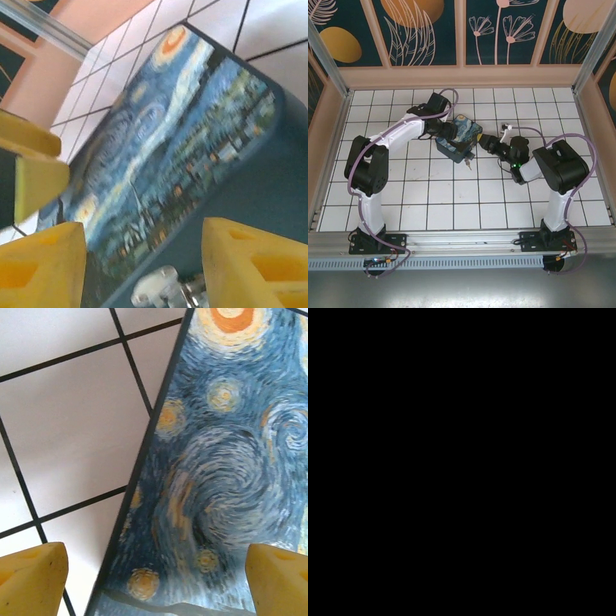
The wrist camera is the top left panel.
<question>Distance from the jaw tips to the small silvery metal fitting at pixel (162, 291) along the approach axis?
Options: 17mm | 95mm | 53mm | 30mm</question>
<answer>17mm</answer>
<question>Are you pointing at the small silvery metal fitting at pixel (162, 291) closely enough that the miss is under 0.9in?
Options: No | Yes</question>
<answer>No</answer>
